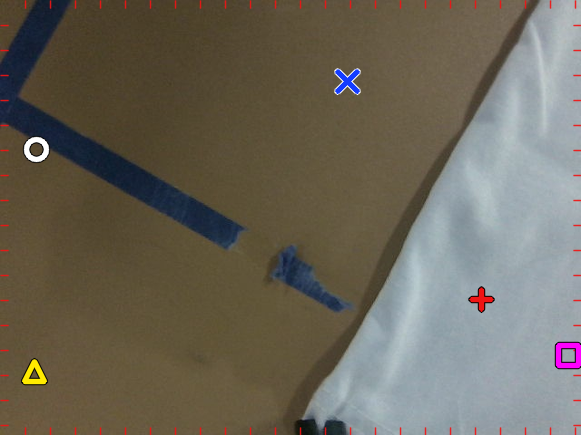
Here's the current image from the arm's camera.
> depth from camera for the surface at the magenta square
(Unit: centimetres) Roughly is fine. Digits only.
18
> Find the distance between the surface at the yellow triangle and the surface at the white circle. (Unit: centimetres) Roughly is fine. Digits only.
8
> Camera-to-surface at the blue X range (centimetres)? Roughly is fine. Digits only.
16
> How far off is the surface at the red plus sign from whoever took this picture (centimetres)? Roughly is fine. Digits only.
17
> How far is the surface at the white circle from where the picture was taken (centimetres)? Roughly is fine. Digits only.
15
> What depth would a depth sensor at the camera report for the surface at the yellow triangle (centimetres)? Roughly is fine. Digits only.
16
